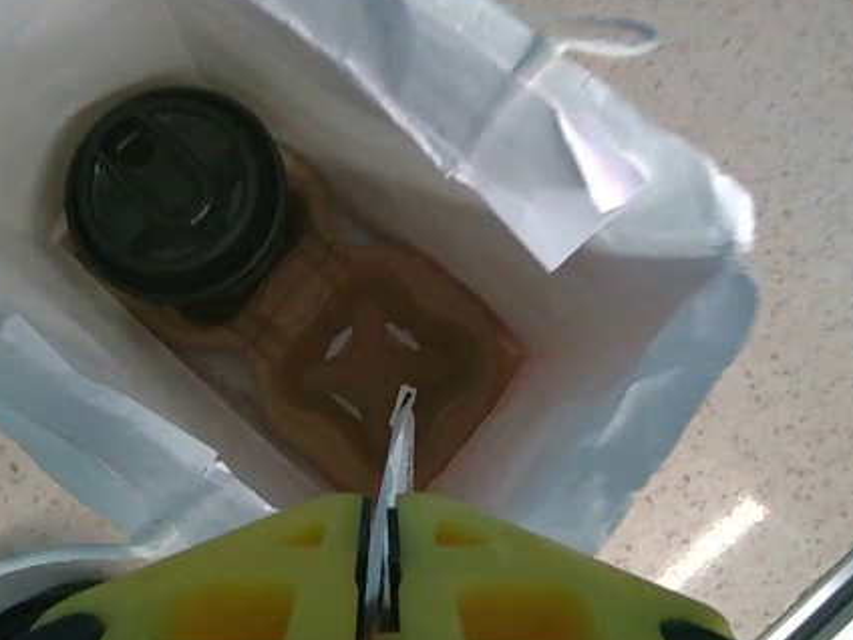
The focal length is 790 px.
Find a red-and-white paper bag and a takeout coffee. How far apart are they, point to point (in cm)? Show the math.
Red-and-white paper bag: pixel (389, 45), depth ≈ 20.1 cm
Takeout coffee: pixel (176, 194), depth ≈ 30.3 cm
Gap in the image plane ≈ 8.6 cm
Depth gap = 30.3 - 20.1 = 10.2 cm
Total distance = √(gap in the image plane² + depth gap²) = √(8.6² + 10.2²) = 13.3 cm
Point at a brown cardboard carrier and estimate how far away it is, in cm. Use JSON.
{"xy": [381, 335], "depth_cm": 41.5}
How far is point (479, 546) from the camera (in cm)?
7.5
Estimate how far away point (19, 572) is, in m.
0.389
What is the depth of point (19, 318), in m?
0.208
